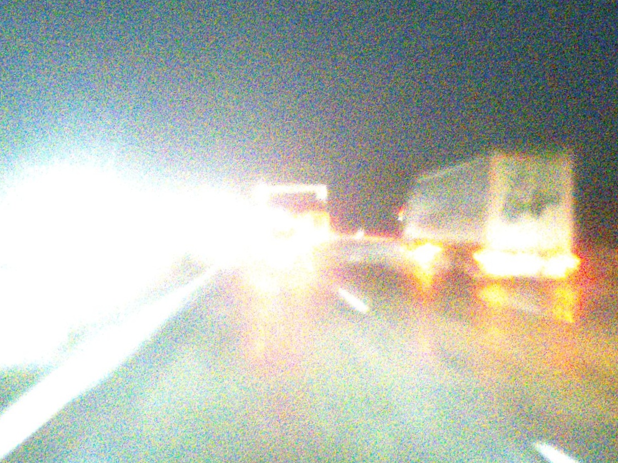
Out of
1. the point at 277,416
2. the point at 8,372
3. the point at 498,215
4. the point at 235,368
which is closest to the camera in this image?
the point at 277,416

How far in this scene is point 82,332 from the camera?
13.1 meters

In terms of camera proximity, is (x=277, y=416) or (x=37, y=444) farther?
(x=277, y=416)

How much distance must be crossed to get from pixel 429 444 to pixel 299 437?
980mm

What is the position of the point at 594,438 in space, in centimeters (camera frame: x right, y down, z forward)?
(219, 152, 697)

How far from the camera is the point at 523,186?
2659cm

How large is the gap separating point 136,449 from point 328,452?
135 centimetres

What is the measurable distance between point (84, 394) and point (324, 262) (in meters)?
22.6

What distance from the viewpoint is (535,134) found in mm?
26582

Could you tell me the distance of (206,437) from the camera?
6745 millimetres

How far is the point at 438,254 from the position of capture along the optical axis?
123 ft

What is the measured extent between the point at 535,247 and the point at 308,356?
1742cm

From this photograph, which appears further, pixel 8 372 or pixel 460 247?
pixel 460 247

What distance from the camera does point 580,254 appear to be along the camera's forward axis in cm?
2684

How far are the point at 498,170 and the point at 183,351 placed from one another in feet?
57.2

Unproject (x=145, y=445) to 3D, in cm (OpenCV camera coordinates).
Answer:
(-119, 149, 653)

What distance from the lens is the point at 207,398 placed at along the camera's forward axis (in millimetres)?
8304

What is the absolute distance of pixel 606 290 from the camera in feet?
86.4

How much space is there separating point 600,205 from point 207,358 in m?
19.0

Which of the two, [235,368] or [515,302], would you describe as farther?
[515,302]

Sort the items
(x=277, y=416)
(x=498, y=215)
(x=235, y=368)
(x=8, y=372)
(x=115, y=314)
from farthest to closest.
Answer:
(x=498, y=215)
(x=115, y=314)
(x=235, y=368)
(x=8, y=372)
(x=277, y=416)

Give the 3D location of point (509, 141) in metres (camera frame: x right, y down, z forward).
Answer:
(5.89, -2.53, 26.64)

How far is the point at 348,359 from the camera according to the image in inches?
428
